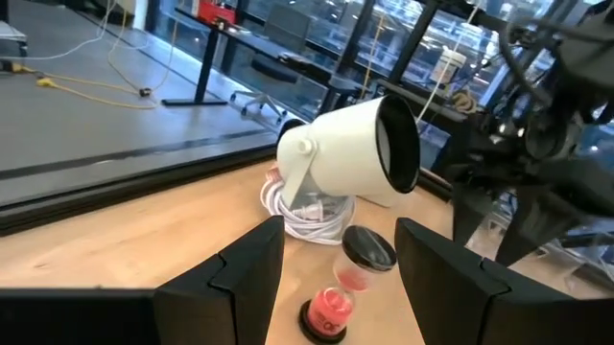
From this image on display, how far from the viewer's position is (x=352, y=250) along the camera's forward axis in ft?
0.767

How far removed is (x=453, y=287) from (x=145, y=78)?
11.691ft

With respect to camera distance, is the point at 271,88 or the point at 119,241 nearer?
the point at 119,241

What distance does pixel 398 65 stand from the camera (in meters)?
1.237

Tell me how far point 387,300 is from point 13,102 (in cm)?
253.0

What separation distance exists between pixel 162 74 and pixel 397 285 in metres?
3.629

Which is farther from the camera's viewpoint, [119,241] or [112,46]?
[112,46]

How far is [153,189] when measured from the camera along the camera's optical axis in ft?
1.167

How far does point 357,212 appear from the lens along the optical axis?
507 mm

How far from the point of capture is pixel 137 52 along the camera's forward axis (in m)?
3.645

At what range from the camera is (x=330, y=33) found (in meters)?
3.549

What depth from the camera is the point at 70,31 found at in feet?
11.113

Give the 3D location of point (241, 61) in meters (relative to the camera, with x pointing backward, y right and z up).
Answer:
(-3.800, -0.841, 1.399)

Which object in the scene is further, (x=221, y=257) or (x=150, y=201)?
(x=150, y=201)

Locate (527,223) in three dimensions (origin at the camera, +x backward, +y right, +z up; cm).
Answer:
(-27.5, 19.4, -4.3)

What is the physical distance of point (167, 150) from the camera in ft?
6.945

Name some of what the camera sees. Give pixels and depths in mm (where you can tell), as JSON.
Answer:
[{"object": "red sand timer", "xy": [336, 288], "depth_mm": 275}, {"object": "coiled white cable", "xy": [302, 205]}]

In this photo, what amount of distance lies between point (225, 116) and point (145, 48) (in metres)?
1.800
